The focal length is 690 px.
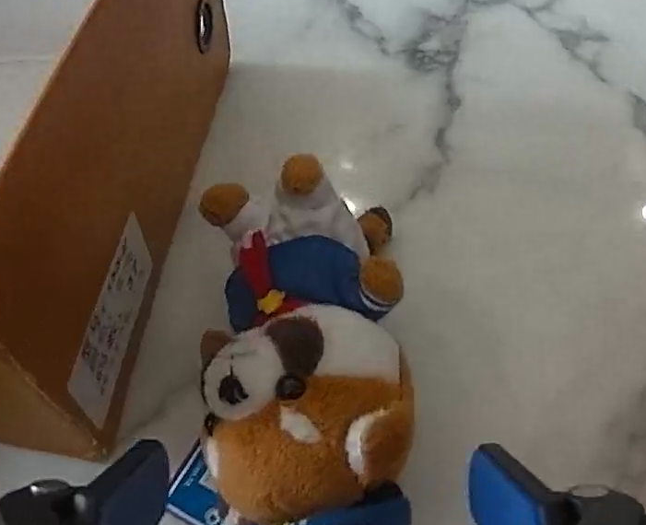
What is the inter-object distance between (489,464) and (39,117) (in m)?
0.132

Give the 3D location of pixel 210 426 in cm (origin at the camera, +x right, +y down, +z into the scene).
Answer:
(-3.2, 4.7, 19.3)

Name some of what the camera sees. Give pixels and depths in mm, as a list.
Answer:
- orange-and-white plush toy (311, 399): 180 mm
- marble table (564, 58): 340 mm
- orange box (112, 187): 212 mm

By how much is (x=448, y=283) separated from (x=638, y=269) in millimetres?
82

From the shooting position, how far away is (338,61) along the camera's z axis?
0.340m

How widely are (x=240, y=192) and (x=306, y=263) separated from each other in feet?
0.124

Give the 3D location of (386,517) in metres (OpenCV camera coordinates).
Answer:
(0.017, 0.068, 0.177)

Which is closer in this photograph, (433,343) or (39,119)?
(39,119)

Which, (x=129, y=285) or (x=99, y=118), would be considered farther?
(x=129, y=285)

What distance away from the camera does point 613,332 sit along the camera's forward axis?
0.818 ft

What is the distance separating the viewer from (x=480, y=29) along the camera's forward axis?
35.3cm

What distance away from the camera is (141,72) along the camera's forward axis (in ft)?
0.738

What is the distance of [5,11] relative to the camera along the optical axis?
0.324m

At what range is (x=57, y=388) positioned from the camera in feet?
0.608

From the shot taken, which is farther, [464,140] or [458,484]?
[464,140]

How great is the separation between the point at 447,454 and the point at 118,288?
12.4cm

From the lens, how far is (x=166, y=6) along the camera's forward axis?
0.787 feet

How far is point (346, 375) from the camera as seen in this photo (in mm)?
183
